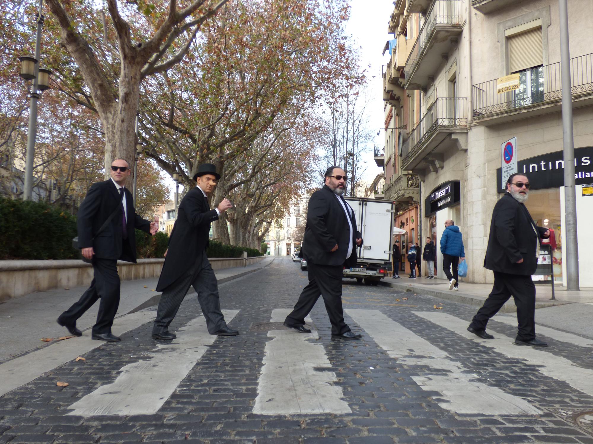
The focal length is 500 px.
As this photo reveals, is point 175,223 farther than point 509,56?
No

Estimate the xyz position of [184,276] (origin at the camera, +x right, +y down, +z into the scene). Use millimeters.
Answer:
(-1176, 575, 5289)

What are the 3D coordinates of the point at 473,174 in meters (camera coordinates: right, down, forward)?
(6.00, -1.61, 17.06)

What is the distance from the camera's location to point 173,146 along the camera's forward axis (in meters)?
24.1

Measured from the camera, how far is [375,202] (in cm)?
1839

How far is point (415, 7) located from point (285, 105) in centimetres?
717

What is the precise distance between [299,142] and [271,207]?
2352cm

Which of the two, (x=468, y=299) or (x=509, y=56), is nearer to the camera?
(x=468, y=299)

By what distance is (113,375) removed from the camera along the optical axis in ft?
12.5

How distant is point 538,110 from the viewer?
48.6 feet

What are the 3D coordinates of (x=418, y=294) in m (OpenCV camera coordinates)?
(3.21, 1.92, 13.28)

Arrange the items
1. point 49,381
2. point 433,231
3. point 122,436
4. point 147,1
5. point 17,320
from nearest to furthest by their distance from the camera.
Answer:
point 122,436 → point 49,381 → point 17,320 → point 147,1 → point 433,231

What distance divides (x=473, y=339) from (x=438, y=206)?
16090mm

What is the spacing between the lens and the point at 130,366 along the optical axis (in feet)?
13.3

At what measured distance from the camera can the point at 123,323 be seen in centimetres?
650

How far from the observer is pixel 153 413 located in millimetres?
2939

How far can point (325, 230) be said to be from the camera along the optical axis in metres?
5.32

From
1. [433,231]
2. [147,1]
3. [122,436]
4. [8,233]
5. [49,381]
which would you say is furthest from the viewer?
[433,231]

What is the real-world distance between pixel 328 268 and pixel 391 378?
1.80 metres

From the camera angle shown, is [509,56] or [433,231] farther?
[433,231]

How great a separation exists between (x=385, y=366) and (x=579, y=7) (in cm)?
1510

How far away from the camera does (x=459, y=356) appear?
4652 mm

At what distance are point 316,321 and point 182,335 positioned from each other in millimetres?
2072
